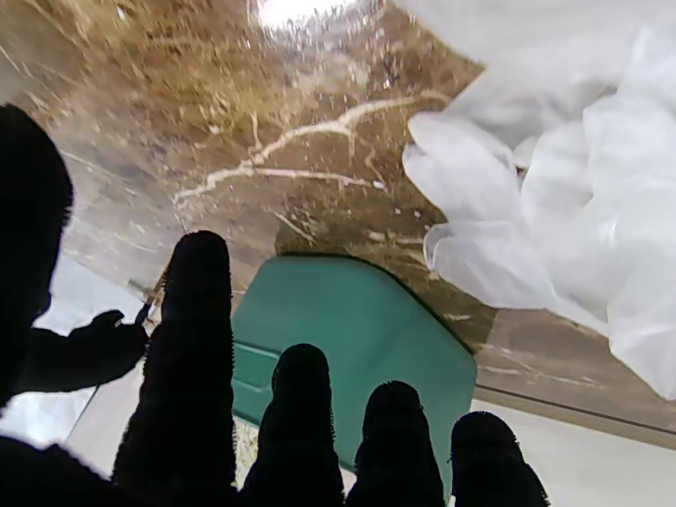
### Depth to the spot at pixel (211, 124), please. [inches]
11.1in

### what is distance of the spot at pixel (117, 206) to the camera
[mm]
480mm

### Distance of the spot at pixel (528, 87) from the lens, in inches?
7.5in

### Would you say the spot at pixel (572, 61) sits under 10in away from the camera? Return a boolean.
true

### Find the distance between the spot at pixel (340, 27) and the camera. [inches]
7.5in

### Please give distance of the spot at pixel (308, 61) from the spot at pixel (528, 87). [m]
0.089m

